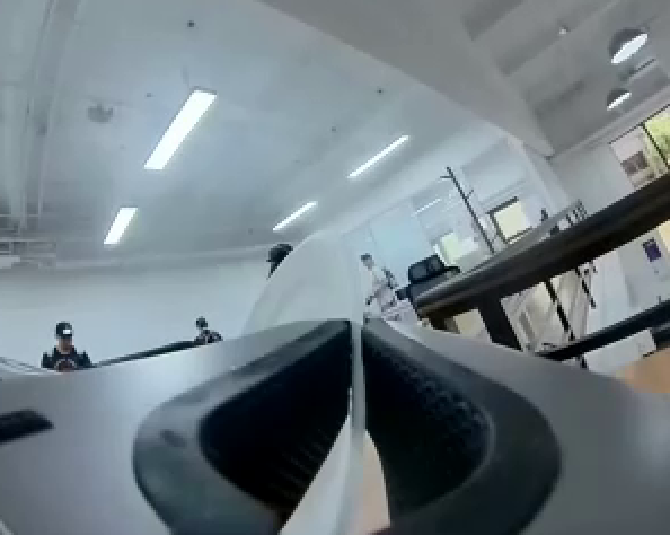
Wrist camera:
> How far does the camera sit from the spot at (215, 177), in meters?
5.78 m
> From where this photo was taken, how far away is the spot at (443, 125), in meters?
5.74 m
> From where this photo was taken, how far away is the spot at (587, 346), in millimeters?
671 mm
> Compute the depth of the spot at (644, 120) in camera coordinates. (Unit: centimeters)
543 cm
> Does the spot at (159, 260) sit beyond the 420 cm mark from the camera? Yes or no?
yes
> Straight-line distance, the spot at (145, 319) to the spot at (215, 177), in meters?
2.97 m
